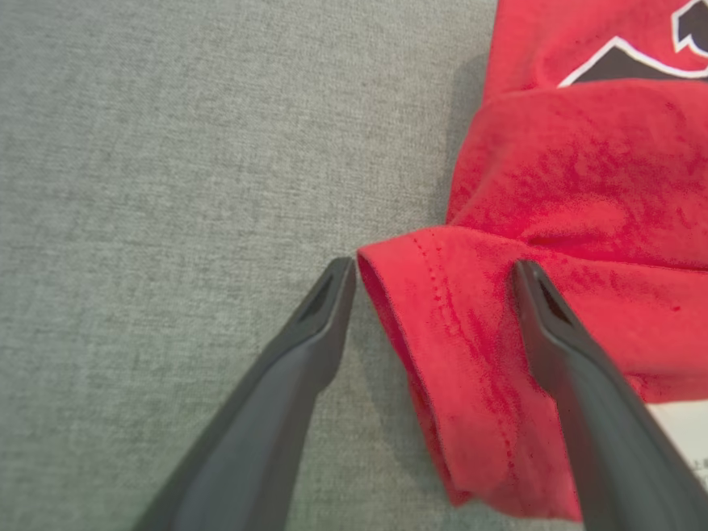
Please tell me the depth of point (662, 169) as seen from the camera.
8.4 centimeters
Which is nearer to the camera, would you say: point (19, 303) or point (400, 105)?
point (19, 303)
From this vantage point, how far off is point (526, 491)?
8.3 centimeters
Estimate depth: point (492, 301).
9.4 centimeters
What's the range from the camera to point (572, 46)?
10.4 centimeters
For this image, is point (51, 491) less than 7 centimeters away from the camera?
no
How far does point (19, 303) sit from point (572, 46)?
16.0 centimeters
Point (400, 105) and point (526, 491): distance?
13.1 centimeters
